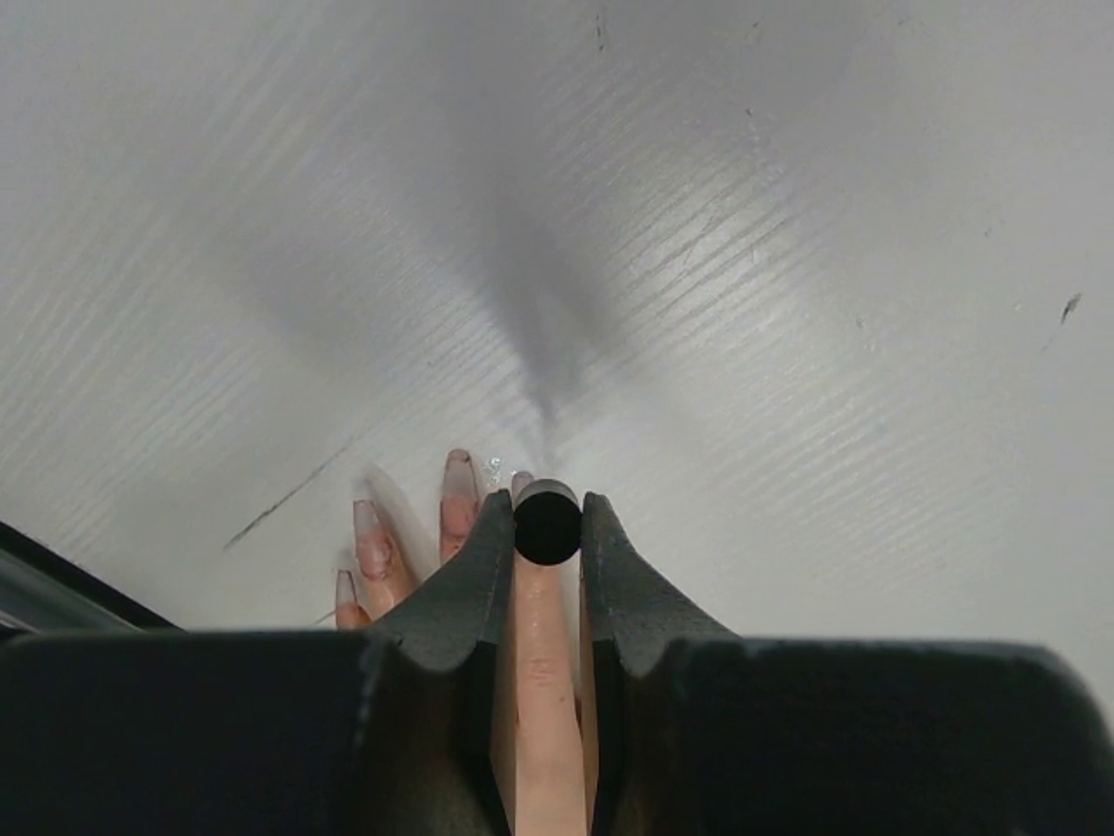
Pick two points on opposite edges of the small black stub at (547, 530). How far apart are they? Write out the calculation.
Physical size ≈ 1.6 cm
Edge pixels: (547, 492), (547, 565)
Size in pixels = 565 - 492 = 73 px
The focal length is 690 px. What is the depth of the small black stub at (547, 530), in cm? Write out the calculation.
Depth = focal length × physical size / size in pixels = 690 × 1.6 / 73 = 15.1 cm
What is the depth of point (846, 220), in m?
0.150
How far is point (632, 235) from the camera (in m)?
0.153
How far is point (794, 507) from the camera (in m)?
0.194
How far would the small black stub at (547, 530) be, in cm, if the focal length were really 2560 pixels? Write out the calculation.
Depth = focal length × physical size / size in pixels = 2560 × 1.6 / 73 = 56.1 cm
